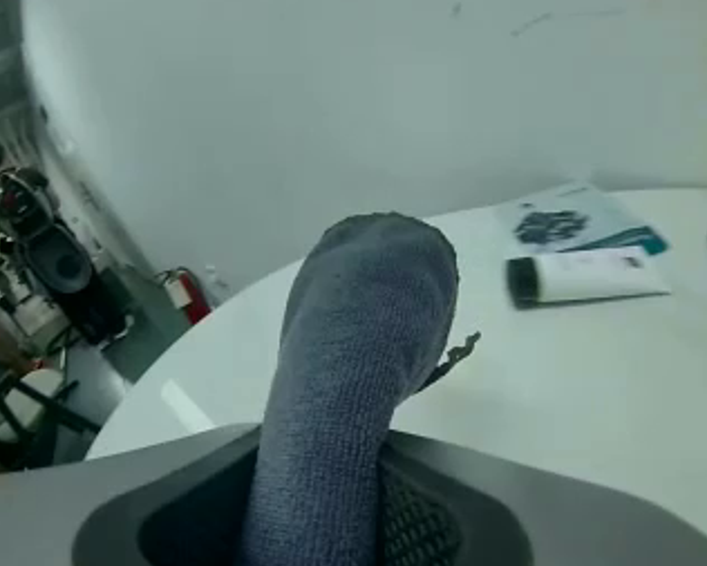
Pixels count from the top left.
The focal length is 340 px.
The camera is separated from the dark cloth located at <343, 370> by 8.7 cm.
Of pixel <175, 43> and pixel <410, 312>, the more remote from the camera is pixel <175, 43>.
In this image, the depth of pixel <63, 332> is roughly 266.1 cm.
